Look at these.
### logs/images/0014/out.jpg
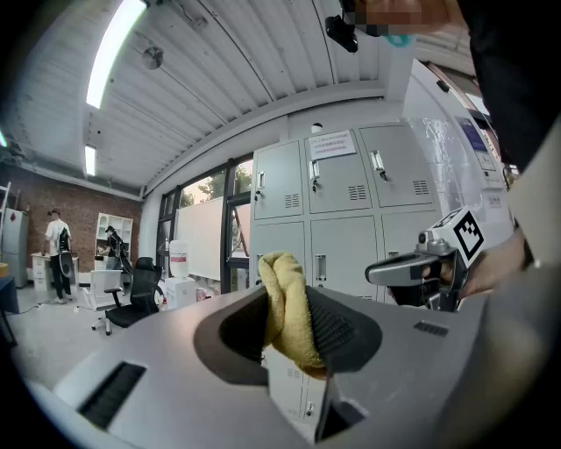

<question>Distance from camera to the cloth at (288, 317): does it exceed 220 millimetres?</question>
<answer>no</answer>
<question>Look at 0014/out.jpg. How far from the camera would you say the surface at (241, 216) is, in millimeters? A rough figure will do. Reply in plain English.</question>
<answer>1783 millimetres, roughly.</answer>
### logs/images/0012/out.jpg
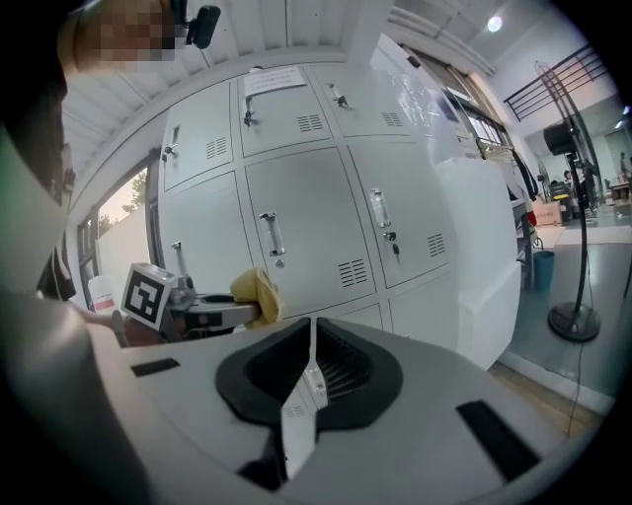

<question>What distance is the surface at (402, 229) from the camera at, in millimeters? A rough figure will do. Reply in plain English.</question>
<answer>383 millimetres or so.</answer>
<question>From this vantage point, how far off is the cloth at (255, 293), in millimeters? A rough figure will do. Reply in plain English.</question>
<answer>208 millimetres, roughly.</answer>
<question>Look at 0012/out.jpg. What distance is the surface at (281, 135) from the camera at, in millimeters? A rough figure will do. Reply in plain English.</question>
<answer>Roughly 362 millimetres.</answer>
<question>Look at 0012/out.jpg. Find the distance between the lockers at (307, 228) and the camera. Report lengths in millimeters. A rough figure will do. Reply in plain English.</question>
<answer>It's roughly 367 millimetres from the lens.</answer>
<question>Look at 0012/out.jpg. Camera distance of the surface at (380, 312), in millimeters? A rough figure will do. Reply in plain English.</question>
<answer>That's 380 millimetres.</answer>
